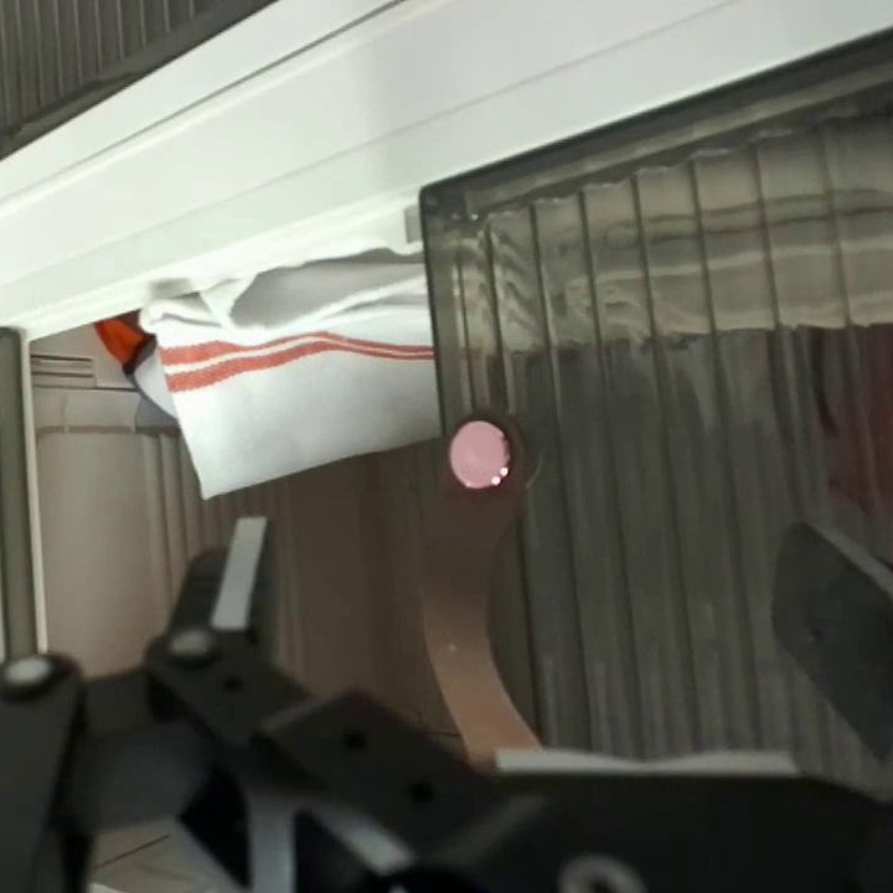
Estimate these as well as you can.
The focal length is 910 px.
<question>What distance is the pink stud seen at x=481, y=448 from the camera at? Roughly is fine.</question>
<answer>Approximately 20 cm.</answer>
